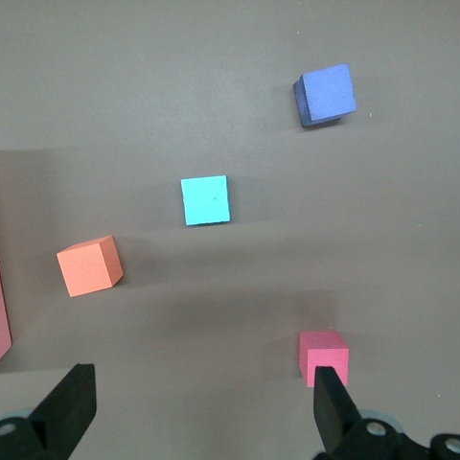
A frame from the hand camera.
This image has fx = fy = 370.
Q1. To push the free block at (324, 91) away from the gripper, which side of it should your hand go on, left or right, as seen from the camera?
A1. left

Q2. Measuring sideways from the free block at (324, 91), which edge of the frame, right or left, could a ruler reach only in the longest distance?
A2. left

